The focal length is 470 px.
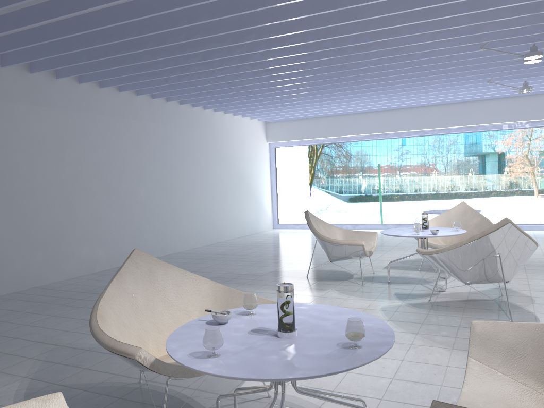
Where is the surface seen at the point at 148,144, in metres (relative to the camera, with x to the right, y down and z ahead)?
(-1.89, -0.91, 7.20)

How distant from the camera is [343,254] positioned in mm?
4854

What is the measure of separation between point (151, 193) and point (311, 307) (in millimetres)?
5587

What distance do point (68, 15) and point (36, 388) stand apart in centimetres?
272

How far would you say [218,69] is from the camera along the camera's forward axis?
593cm

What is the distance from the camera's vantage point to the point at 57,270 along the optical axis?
18.7 ft

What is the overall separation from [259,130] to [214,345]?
922cm

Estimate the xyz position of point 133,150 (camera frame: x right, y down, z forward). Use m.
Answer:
(-2.03, -0.78, 6.91)

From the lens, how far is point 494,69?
6.43 m

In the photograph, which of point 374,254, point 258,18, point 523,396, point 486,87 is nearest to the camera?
point 523,396

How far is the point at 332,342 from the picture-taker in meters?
1.61

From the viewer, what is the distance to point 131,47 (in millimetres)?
4739

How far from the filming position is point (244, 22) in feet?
13.6

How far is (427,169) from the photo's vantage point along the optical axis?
10966 mm

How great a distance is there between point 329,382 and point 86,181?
15.3ft

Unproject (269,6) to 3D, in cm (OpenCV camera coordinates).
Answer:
(-2, -154, 366)

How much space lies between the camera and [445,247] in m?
3.66

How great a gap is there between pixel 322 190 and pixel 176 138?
5.25 m

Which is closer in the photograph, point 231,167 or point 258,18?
point 258,18

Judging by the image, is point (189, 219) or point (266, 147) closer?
point (189, 219)

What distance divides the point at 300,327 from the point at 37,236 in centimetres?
464

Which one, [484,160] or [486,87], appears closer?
[486,87]

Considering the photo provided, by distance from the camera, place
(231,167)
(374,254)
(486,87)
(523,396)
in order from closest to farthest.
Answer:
(523,396) < (374,254) < (486,87) < (231,167)
